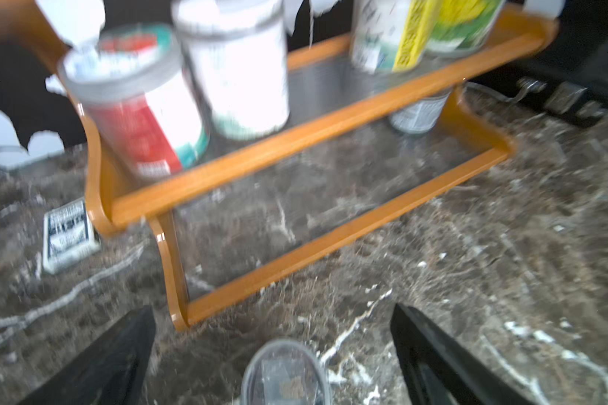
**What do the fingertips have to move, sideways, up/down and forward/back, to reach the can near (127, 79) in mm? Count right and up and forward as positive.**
[-93, 68, 106]

